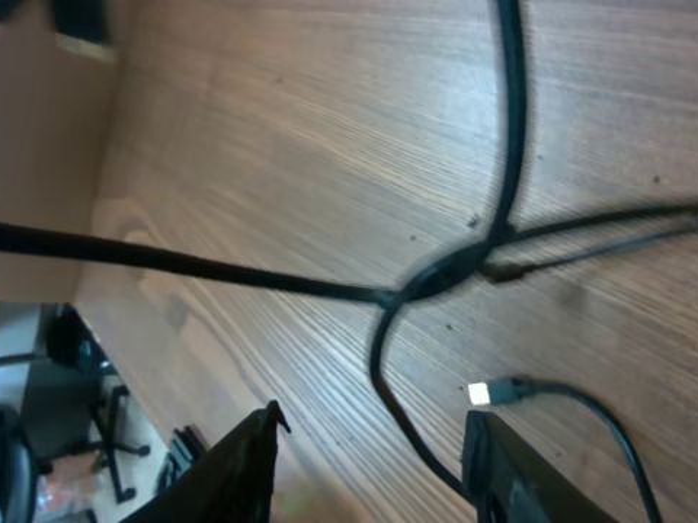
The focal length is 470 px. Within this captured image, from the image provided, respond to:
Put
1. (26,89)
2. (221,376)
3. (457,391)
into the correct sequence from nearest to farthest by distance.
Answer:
(457,391), (221,376), (26,89)

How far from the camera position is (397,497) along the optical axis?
0.35 m

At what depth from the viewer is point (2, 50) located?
616 mm

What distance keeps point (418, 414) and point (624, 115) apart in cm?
23.7

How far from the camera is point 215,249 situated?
52.6 centimetres

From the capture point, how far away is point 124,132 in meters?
0.70

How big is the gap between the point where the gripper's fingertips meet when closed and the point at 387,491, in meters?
0.30

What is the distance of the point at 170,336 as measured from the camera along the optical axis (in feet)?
1.95

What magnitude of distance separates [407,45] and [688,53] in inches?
7.42

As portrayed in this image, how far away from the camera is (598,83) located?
0.860ft

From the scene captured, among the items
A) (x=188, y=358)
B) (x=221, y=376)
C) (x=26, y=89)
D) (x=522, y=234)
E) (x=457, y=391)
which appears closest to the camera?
(x=522, y=234)

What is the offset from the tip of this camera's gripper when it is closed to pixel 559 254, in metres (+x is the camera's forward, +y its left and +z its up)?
(0.181, -0.121, 0.039)

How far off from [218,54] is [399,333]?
38.2 cm

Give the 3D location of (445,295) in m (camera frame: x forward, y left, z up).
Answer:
(0.328, -0.068, -0.024)

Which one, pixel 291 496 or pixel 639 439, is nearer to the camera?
pixel 639 439

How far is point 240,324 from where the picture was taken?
1.618 feet

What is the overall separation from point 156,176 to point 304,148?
285mm

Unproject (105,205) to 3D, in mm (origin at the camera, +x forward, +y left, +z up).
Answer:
(737, 370, 85)

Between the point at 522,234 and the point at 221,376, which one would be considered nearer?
the point at 522,234

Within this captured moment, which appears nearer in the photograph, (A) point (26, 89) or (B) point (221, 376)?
(B) point (221, 376)

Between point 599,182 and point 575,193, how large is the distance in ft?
0.05

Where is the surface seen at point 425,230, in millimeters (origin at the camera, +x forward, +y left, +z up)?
(340, -56, 23)

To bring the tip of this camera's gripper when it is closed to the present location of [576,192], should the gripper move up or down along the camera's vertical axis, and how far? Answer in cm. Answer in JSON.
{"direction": "up", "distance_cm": 7.5}

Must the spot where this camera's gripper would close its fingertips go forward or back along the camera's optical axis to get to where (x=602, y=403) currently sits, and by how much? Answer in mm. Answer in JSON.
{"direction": "forward", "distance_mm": 162}

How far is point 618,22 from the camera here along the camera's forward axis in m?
0.26

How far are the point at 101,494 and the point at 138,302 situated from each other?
2.34 metres

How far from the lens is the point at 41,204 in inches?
28.36
